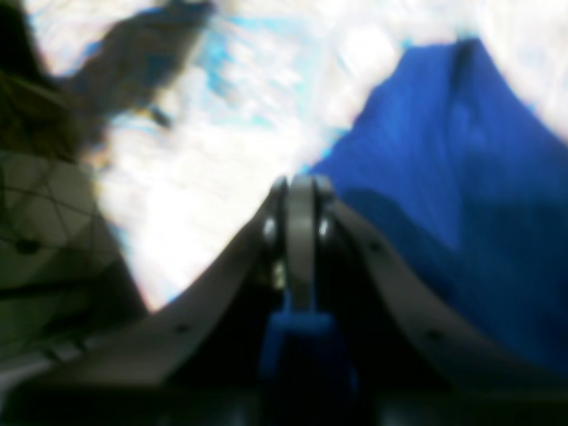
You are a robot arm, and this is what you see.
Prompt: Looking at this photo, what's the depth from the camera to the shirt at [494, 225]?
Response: 15.1 cm

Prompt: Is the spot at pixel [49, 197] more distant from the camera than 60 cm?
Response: yes

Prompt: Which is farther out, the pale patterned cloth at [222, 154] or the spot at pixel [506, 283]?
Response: the pale patterned cloth at [222, 154]

